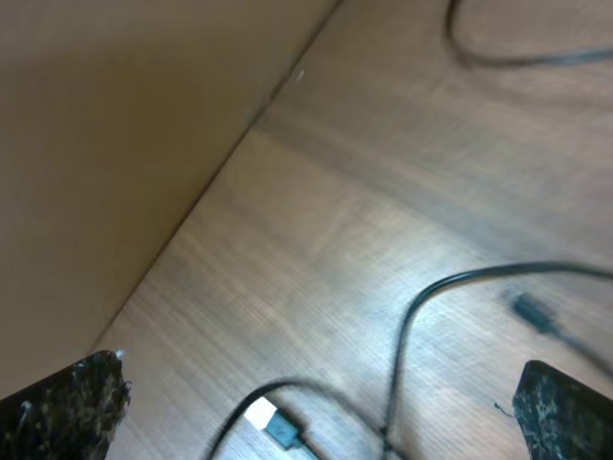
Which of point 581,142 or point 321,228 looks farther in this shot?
point 321,228

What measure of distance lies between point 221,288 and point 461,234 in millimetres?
145

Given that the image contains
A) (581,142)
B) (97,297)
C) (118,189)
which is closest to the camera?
(581,142)

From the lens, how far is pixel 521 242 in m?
0.193

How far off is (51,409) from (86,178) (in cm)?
18.4

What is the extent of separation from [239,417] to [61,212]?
0.485ft

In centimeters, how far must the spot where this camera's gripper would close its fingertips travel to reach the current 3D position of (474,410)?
12.2

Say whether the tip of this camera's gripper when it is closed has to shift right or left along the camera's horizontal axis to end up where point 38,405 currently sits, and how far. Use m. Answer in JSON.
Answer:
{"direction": "left", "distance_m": 0.048}

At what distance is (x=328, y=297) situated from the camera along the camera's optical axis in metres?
0.227

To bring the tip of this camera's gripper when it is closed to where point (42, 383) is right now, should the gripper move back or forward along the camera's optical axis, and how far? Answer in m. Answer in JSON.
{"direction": "back", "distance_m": 0.020}

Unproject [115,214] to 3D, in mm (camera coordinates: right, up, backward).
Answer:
(-114, 10, -254)

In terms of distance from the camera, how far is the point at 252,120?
289 millimetres

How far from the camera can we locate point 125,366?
273 mm

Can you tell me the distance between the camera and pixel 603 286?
0.569 ft

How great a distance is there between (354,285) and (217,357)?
0.304ft

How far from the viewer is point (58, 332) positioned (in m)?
0.267

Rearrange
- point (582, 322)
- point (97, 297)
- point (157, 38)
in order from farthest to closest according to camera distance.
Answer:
point (97, 297)
point (157, 38)
point (582, 322)

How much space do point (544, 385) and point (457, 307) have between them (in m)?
0.117

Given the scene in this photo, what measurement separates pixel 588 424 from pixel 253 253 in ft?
0.671

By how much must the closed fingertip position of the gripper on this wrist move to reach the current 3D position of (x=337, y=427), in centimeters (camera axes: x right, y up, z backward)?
(1.2, -6.4, -11.0)

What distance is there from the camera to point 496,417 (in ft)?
0.581

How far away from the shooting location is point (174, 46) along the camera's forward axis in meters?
0.227

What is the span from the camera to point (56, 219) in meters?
0.230

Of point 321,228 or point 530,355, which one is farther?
point 321,228

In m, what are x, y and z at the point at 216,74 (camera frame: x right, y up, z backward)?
(-0.054, 0.094, -0.254)

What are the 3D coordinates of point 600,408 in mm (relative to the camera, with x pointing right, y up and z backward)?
(50, -30, -67)

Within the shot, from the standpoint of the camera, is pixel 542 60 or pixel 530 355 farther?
pixel 542 60
